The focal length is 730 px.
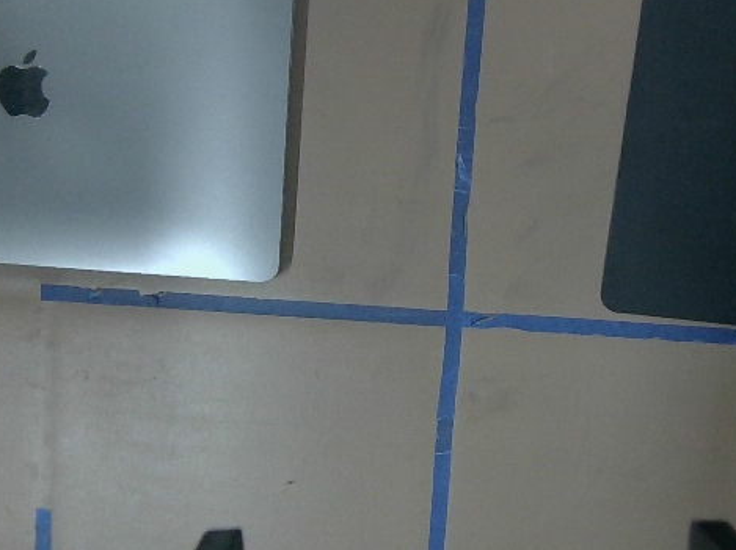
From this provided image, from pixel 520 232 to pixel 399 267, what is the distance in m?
0.07

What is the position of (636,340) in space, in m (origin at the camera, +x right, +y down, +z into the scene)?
(0.158, 0.039, 0.420)

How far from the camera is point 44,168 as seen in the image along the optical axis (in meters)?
0.42

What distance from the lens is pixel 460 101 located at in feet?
1.35

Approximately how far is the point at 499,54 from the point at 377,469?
0.831ft

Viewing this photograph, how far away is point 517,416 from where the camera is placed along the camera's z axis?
1.411 ft

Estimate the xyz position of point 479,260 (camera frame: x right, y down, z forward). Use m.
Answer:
(0.065, -0.008, 0.421)

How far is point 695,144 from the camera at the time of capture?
40.4 cm

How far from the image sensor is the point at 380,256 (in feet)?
1.39

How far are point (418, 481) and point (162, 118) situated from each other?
0.849 feet

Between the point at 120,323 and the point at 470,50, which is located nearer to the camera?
the point at 470,50

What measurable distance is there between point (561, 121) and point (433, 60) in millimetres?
80

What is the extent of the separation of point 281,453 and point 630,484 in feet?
0.69

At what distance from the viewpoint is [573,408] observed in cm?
42.7

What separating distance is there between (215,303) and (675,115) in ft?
0.94

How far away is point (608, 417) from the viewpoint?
42.7 centimetres

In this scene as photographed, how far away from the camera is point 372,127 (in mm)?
416

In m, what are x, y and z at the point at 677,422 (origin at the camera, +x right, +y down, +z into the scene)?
(0.184, 0.088, 0.425)

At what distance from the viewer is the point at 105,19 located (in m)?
0.41
